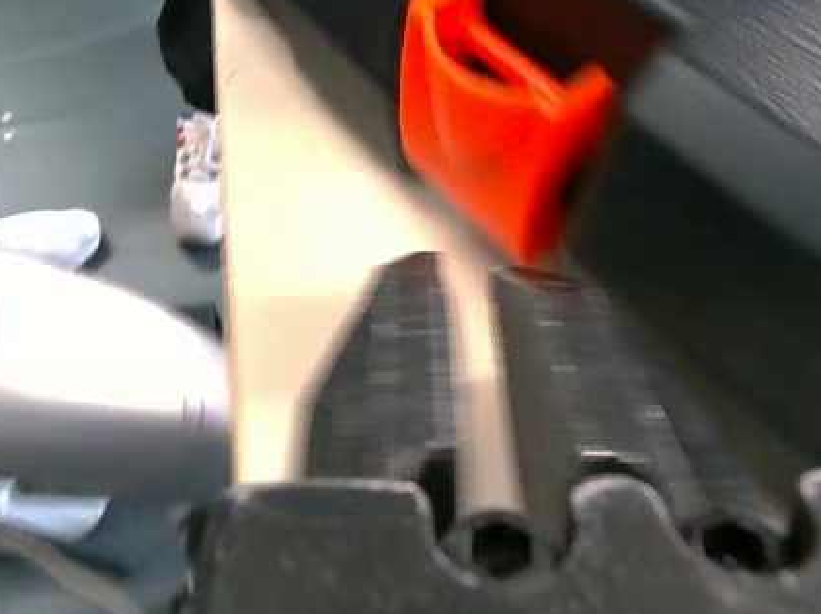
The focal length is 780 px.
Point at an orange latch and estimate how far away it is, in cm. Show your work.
Position in the image: (496, 133)
Edges: (404, 50), (574, 175)
Size in pixels = sqrt((574 - 404)**2 + (175 - 50)**2) = 211 px
Physical size ~ 3.1 cm
Distance = focal length * physical size / size in pixels = 780 * 3.1 / 211 = 11.5 cm
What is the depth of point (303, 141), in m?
0.146
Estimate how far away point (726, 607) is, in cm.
4.5
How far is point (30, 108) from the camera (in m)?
1.041
